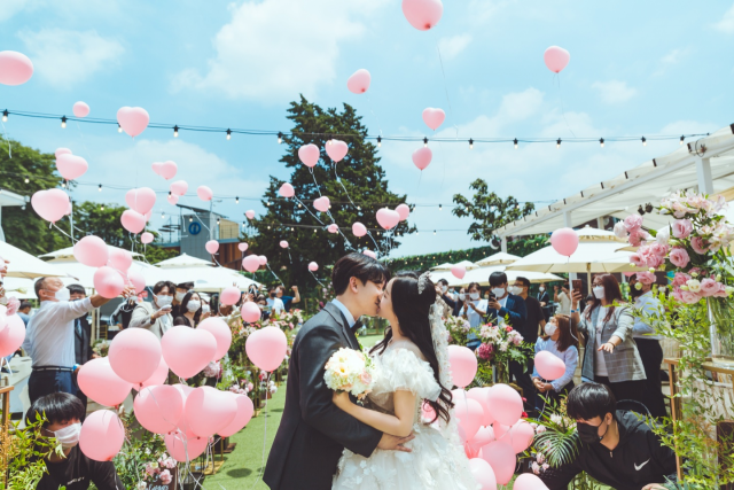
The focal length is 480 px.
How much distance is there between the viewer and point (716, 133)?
523 centimetres

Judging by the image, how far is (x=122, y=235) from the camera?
31516 millimetres

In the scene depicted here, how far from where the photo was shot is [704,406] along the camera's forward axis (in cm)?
186

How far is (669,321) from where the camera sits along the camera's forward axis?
6.51ft

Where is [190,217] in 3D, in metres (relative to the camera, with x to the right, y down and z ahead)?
(-12.06, -1.88, 32.56)

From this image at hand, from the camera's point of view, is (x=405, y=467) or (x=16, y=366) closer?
(x=405, y=467)

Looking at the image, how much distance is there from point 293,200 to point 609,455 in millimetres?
22155

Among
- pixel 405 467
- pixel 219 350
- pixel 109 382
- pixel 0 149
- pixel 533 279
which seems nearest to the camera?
pixel 405 467

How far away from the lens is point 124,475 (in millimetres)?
3150

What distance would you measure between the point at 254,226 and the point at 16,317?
21852mm

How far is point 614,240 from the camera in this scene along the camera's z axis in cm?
743

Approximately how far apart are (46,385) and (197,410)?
3001mm

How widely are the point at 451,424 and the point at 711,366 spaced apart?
1060 mm

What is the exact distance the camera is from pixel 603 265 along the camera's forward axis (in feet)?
27.1

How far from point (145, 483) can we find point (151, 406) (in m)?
1.18

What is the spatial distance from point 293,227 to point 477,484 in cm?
2186

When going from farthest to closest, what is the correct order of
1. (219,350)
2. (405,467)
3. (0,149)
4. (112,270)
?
(0,149), (112,270), (219,350), (405,467)

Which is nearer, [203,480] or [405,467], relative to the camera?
[405,467]

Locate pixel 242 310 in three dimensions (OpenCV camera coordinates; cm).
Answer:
(-153, 81, 586)

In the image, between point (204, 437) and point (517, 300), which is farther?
point (517, 300)

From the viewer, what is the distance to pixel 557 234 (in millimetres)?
4688

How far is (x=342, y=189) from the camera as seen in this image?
22219mm

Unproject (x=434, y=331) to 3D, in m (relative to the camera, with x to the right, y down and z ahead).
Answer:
(0.29, 0.37, 2.07)
